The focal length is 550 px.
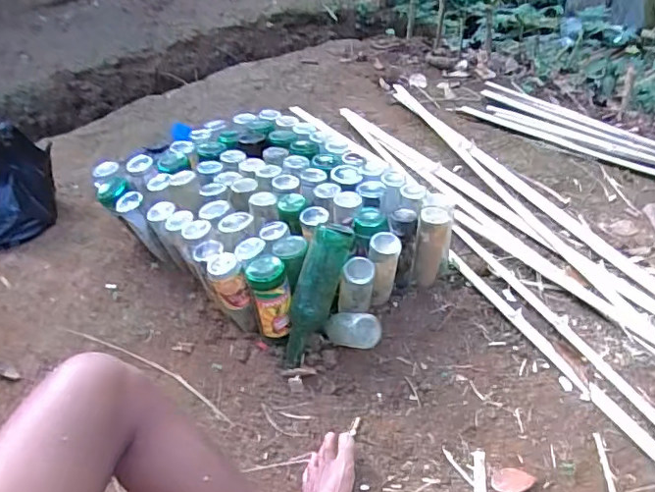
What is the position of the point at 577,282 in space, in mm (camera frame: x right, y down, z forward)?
(559, 81, 1189)

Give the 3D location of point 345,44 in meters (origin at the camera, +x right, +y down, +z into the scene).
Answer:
(0.091, -0.963, 2.642)

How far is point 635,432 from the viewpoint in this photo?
911 mm

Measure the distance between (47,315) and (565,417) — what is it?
1.101 metres

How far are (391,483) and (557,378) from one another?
375 mm

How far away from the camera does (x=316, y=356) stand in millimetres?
1052

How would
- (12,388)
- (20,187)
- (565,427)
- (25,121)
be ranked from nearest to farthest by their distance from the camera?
(565,427) < (12,388) < (20,187) < (25,121)

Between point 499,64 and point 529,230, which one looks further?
point 499,64

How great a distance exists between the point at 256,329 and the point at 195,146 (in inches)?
20.69

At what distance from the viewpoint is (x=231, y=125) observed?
1493mm

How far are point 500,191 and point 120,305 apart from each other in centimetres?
99.5

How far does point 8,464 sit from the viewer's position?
0.572m

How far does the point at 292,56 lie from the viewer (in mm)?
2537

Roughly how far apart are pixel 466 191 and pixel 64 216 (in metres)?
1.142

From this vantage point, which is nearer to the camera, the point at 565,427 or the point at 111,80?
the point at 565,427

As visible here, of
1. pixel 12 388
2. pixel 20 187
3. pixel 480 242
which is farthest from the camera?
pixel 20 187

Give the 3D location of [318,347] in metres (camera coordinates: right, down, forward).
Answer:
(-0.016, 0.192, 1.059)

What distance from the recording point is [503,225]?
1369 millimetres

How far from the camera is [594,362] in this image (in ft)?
3.374

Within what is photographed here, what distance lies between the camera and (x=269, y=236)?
1.104 metres

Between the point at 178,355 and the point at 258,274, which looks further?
the point at 178,355

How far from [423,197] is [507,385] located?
424 millimetres

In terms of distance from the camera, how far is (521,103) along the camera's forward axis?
6.191ft
